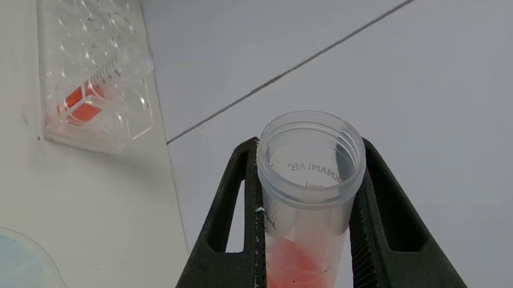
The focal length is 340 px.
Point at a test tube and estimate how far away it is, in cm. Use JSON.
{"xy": [128, 67], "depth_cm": 30.9}
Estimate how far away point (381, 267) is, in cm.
8.0
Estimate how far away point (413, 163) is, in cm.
33.3
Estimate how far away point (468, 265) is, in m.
0.296
